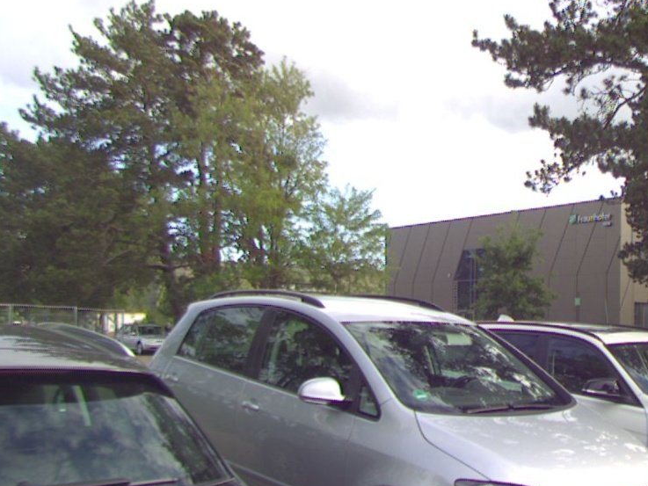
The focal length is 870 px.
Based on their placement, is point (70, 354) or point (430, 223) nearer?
point (70, 354)

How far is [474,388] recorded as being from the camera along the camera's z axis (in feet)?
16.4

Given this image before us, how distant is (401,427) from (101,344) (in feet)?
5.66

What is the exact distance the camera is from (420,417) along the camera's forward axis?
429 centimetres

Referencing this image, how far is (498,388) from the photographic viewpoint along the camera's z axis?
5119 mm

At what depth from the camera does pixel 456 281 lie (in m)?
70.9

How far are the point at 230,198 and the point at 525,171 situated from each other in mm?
23101

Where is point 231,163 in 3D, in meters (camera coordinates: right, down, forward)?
(-4.05, -3.43, 41.64)

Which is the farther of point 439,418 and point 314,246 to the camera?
point 314,246

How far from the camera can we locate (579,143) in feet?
53.5

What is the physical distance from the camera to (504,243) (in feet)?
159

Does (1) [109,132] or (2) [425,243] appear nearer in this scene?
(1) [109,132]

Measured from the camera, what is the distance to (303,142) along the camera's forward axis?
142 feet

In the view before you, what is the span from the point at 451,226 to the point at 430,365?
66.3m

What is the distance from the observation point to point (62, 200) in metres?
50.0

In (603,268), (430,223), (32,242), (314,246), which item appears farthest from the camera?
(430,223)

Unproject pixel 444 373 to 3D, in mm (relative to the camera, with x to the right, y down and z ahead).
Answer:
(873, 904, 6230)

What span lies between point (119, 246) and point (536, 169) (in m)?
36.4

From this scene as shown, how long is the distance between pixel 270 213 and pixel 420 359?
36704 mm

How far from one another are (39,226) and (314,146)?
13613 mm

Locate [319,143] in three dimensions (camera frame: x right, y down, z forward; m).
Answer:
(-0.06, -4.71, 44.72)

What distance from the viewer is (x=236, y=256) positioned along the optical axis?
52.8 meters

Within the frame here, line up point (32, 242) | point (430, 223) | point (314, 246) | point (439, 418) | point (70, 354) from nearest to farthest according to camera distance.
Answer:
1. point (70, 354)
2. point (439, 418)
3. point (314, 246)
4. point (32, 242)
5. point (430, 223)
